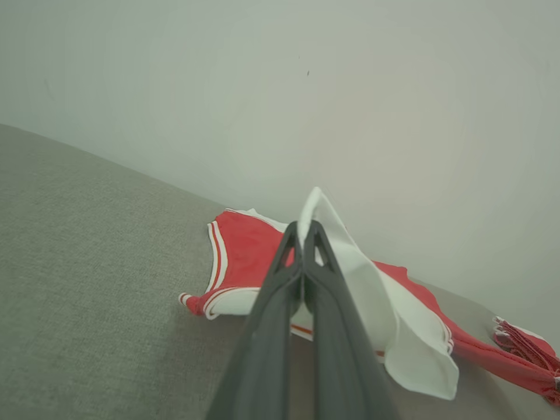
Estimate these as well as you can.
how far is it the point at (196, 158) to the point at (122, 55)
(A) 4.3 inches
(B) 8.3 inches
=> (B)
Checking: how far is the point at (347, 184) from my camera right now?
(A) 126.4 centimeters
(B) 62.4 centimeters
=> (B)
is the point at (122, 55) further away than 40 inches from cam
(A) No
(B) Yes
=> (A)
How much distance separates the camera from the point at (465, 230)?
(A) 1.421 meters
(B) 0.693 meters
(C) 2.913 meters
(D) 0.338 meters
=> (B)
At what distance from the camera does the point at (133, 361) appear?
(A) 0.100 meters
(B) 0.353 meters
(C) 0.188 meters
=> (C)
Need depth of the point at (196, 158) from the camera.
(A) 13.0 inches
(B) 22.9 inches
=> (B)
